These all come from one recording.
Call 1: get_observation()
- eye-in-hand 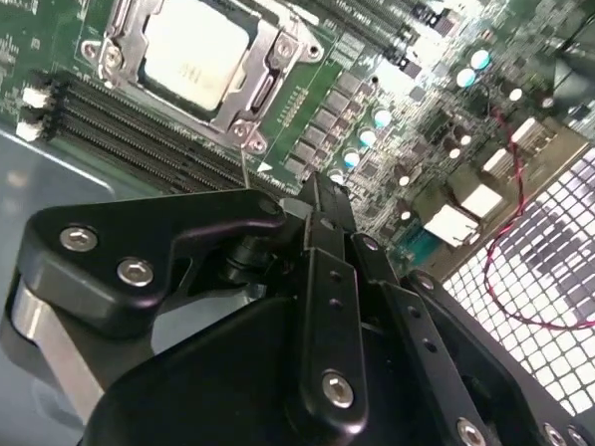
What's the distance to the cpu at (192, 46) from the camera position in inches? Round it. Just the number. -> 7
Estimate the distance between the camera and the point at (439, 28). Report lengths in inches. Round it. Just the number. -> 6
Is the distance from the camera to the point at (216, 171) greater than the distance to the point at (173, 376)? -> yes
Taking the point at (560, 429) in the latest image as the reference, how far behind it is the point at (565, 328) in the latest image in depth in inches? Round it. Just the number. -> 2
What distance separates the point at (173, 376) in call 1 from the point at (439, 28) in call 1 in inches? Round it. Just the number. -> 6
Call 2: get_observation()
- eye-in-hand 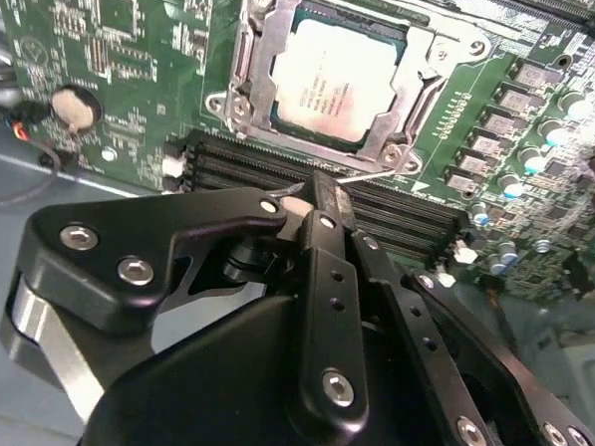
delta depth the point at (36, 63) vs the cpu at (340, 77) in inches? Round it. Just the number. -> 1
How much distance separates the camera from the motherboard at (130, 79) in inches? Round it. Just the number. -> 7
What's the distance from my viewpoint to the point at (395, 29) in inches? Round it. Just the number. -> 6
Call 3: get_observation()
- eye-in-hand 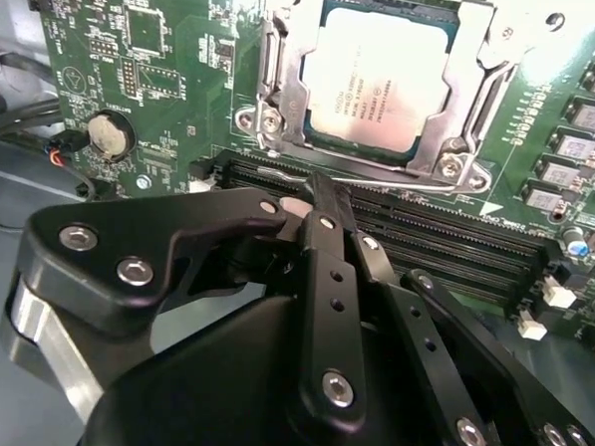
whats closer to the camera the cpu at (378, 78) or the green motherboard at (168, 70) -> cpu
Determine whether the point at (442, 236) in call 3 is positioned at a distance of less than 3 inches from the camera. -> no
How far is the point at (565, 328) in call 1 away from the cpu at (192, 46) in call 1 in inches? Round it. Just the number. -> 7
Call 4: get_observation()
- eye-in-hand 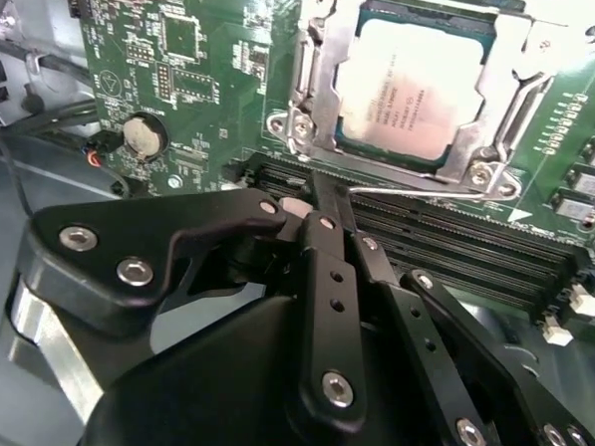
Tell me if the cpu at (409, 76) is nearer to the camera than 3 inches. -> no
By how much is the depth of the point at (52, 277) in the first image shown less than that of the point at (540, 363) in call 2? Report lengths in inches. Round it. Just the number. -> 5
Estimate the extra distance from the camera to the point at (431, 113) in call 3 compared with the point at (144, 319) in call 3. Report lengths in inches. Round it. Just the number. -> 3
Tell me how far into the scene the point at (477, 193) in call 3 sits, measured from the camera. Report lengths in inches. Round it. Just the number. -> 6
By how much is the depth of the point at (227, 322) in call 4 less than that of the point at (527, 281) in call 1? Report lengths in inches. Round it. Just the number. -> 3
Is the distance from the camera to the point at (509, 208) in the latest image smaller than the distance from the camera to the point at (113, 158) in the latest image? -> yes
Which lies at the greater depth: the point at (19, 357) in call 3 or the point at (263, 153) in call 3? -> point at (263, 153) in call 3
